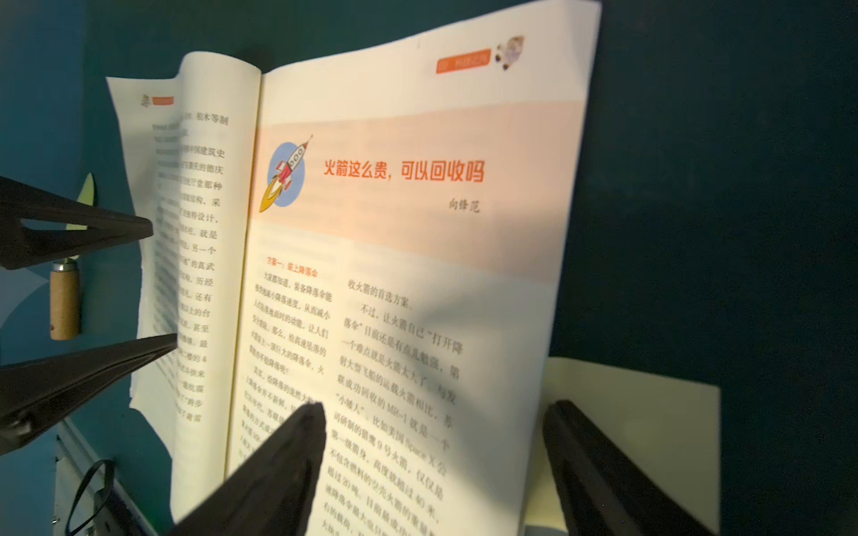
**Is it wrong to say that the exposed inner page at (186, 118) sits right of the book at (353, 190) from the camera's point of view?**
Yes.

**Turn the photo upside down with a half-turn. Is the book at (353, 190) then to the right or left of the exposed inner page at (186, 118)?**
Left.

